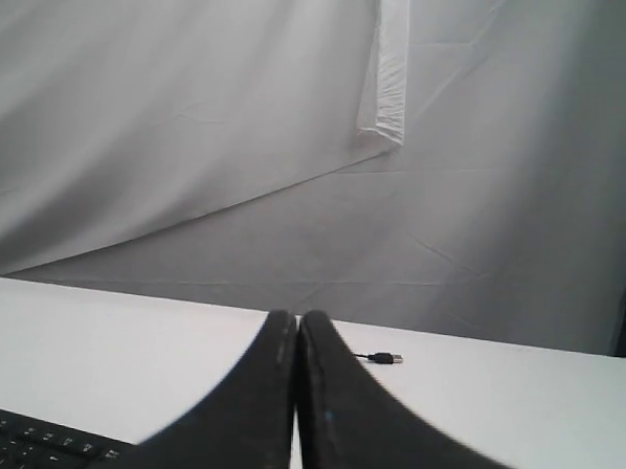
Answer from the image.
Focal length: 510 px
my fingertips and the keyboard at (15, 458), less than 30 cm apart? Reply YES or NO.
NO
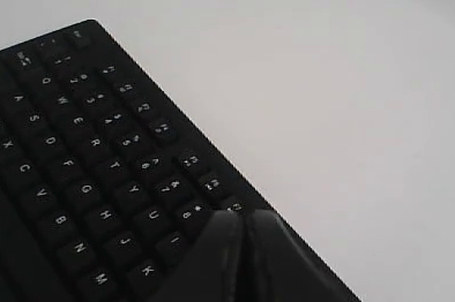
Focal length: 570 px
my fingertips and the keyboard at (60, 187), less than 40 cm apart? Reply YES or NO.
YES
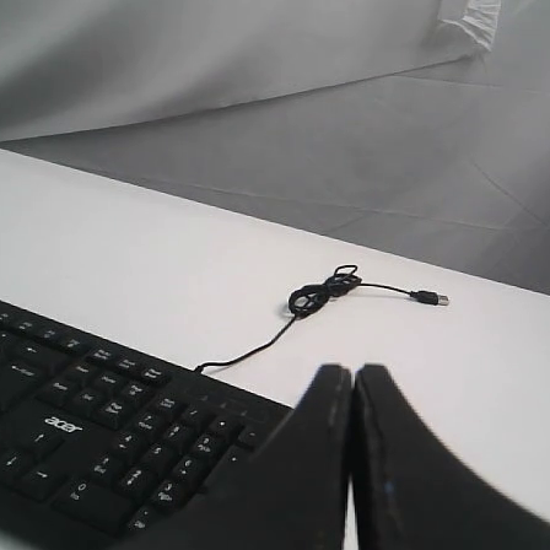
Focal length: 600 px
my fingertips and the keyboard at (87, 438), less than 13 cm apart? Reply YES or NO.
NO
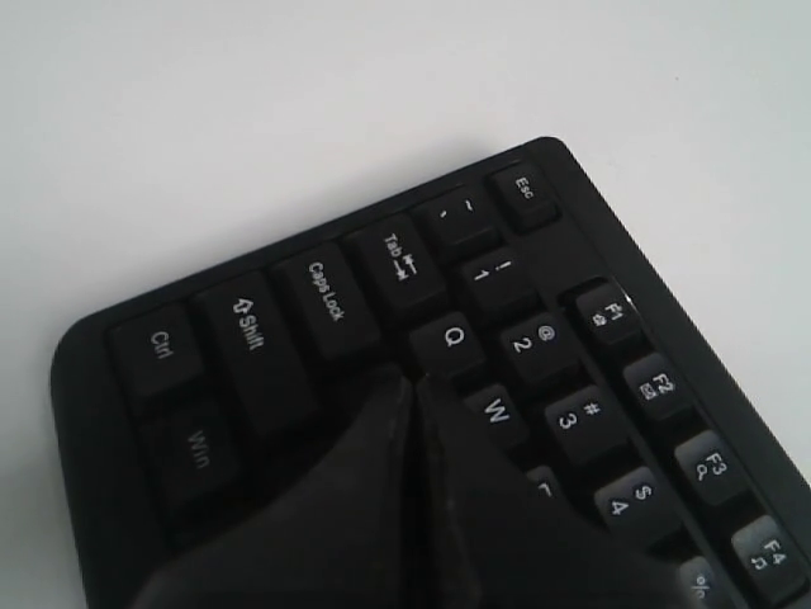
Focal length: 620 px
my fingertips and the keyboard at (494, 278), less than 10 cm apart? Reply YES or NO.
YES
